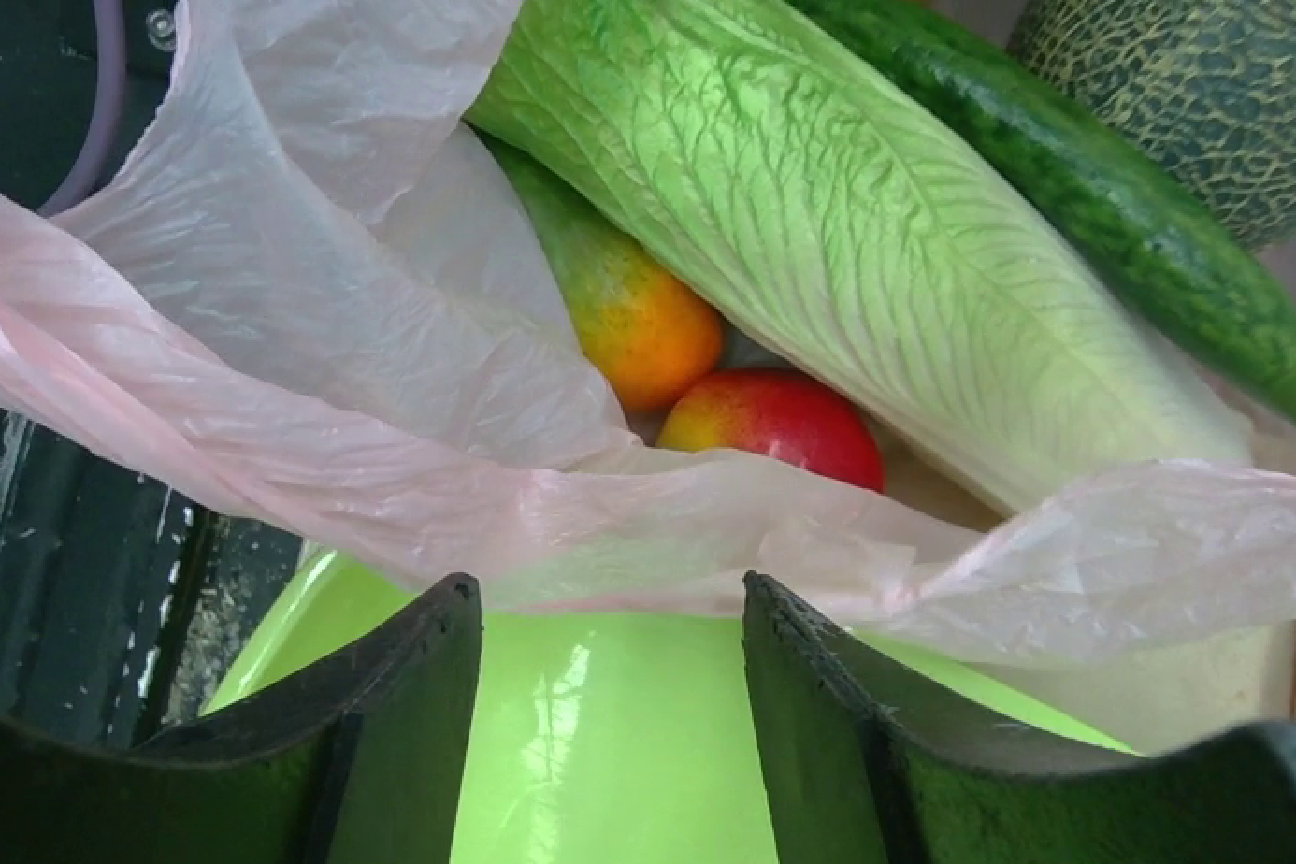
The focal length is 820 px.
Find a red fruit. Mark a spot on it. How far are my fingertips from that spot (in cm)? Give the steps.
Where the fingertips would meet: at (612, 598), depth ≈ 14.8 cm
Red fruit: at (780, 421), depth ≈ 24.5 cm
Forward = object depth - fingertip depth = 24.5 - 14.8 = 9.7 cm
Right of the fingertips ≈ 4.9 cm
Down from the fingertips ≈ -3.6 cm
Straight-line distance = sqrt(forward^2 + right^2 + down^2) = sqrt(9.7^2 + 4.9^2 + (-3.6)^2) = 11.4 cm
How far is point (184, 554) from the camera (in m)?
0.29
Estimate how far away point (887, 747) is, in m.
0.07
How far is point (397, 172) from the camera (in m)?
0.14
